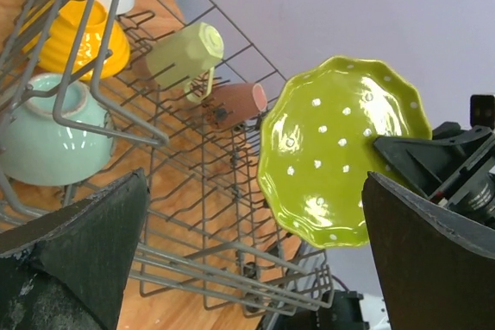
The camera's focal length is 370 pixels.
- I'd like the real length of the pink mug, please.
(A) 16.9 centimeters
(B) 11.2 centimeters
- B
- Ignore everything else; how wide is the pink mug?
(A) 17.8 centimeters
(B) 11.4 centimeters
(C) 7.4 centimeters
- C
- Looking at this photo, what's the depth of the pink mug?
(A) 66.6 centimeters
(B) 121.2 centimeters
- A
